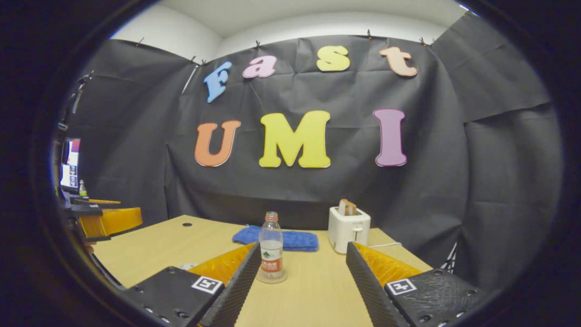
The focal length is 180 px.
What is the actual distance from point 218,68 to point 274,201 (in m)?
1.293

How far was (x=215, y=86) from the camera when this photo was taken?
3.651 feet

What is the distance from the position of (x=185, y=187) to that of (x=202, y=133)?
42.4 centimetres

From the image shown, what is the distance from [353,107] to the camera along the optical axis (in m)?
0.771

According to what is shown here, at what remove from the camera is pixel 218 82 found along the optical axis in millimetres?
1111

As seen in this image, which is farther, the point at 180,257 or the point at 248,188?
the point at 248,188

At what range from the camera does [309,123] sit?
82.5 centimetres

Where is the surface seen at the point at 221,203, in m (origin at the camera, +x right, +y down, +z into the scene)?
(-0.403, 0.255, 0.917)

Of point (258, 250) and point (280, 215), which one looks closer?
point (258, 250)

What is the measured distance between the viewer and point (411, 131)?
2.097 feet

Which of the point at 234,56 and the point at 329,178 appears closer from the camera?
the point at 329,178

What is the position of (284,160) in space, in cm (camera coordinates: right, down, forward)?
(-2.9, -1.9, 83.9)

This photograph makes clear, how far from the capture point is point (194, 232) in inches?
26.68

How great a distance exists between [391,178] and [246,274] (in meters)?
0.758

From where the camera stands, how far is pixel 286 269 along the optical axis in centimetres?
43.3

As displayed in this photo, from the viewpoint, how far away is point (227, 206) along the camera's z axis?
904 millimetres

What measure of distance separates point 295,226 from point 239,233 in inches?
11.27
